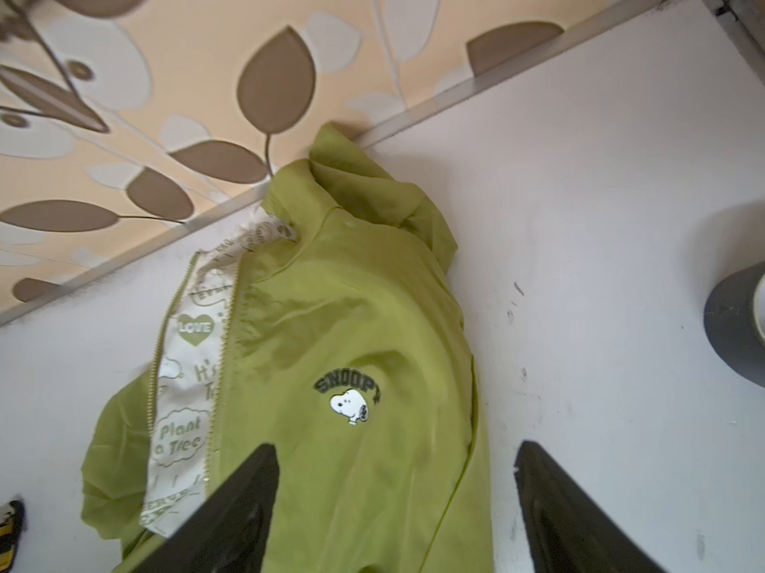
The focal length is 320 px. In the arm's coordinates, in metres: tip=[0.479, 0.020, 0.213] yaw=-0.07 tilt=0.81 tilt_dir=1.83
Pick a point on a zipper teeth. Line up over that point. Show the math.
Zipper teeth: pixel (151, 404)
Going straight down, the gripper lands at: (450, 420)
Gap right in the image ≈ -0.243 m
Gap up in the image ≈ 0.005 m
Image right, in the arm's axes = (cos(yaw), sin(yaw)) = (cos(-0.07), sin(-0.07)) = (0.998, -0.070)
Image up, in the arm's axes = (-sin(yaw), cos(yaw)) = (0.070, 0.998)
Move = gap right * image right + gap up * image up = -0.243 * (0.998, -0.070) + 0.005 * (0.070, 0.998) = (-0.242, 0.022) m
New position = tip + move = (0.479, 0.020) + (-0.242, 0.022) = (0.237, 0.042) m
Length of the move = sqrt((-0.242)^2 + 0.022^2) = 0.243 m
Lined up before moving (within 0.02 m)? 0.243 >= 0.02, so no
